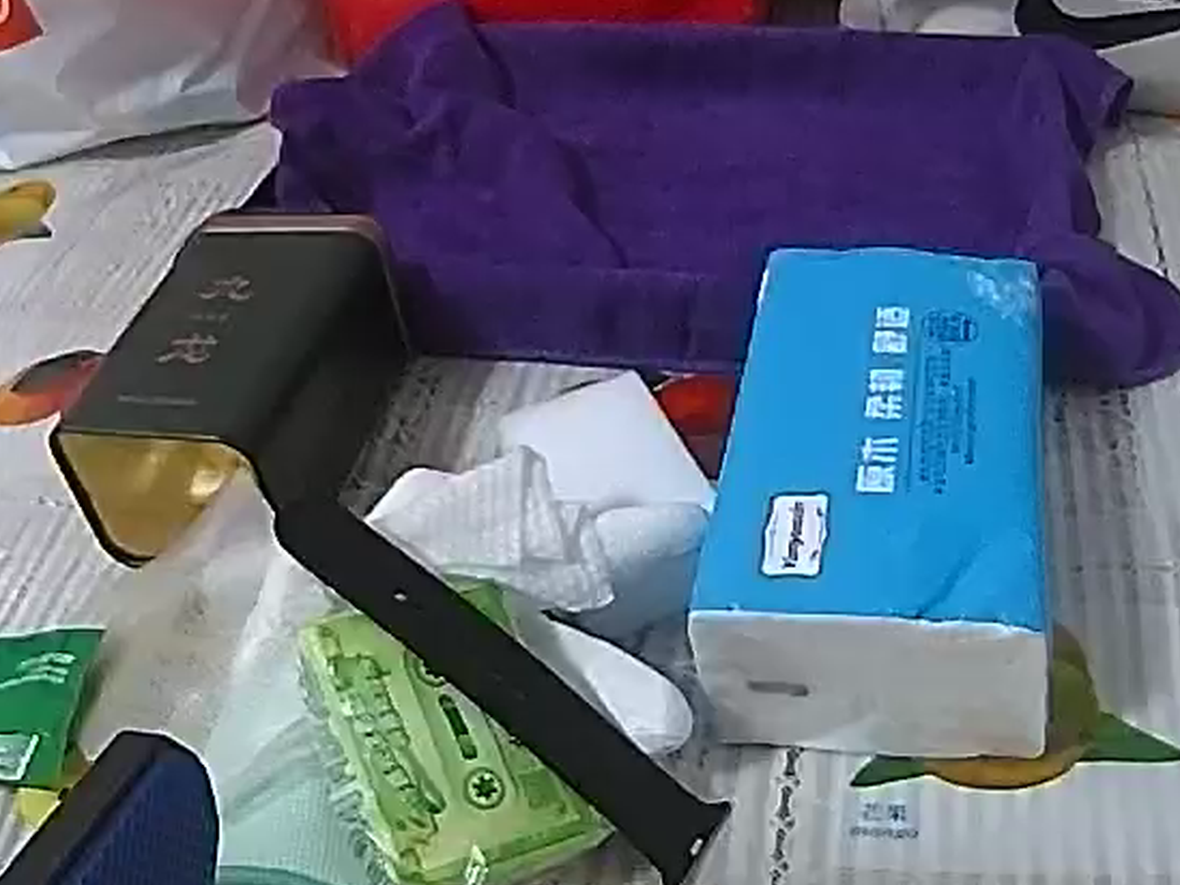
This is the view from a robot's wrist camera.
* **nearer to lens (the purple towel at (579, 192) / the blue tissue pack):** the blue tissue pack
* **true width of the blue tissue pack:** 8.3 centimetres
